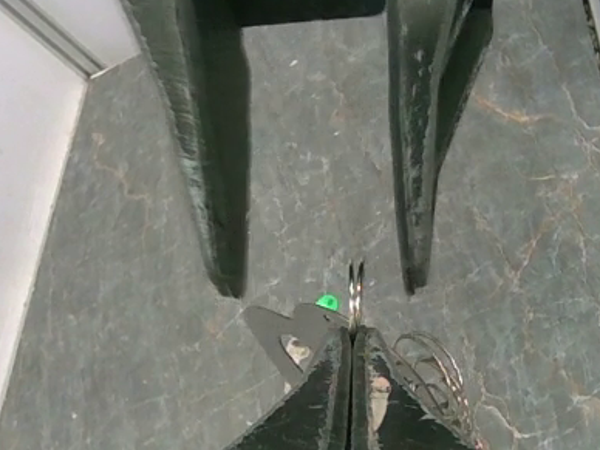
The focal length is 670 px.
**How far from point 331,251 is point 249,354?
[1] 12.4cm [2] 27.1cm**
[1] 12.4cm

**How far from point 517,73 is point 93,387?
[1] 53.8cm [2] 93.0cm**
[1] 53.8cm

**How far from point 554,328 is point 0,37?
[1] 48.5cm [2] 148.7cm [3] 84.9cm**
[3] 84.9cm

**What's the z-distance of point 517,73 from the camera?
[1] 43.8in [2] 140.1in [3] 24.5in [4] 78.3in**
[3] 24.5in

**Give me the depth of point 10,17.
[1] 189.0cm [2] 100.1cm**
[2] 100.1cm

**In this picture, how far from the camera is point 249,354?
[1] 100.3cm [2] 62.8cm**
[2] 62.8cm

